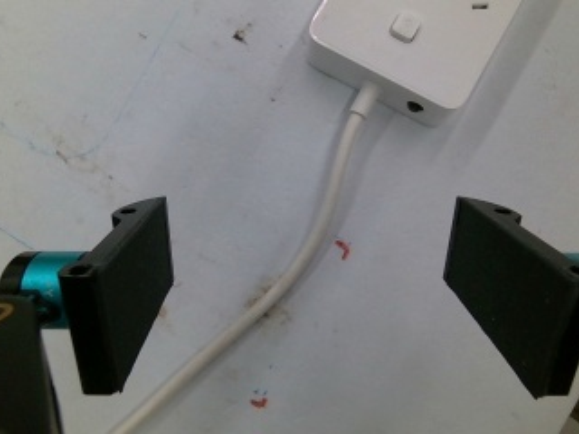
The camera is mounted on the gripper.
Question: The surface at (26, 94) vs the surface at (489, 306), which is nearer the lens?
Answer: the surface at (489, 306)

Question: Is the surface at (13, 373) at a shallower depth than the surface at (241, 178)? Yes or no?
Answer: yes

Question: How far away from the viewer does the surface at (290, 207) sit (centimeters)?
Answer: approx. 22.3cm

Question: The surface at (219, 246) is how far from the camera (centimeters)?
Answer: approx. 22.3cm

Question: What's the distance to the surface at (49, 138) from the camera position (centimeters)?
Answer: approx. 23.2cm

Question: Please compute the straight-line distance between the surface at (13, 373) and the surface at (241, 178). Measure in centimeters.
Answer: approx. 17.9cm

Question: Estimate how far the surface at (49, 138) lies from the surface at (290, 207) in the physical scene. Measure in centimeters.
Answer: approx. 15.2cm

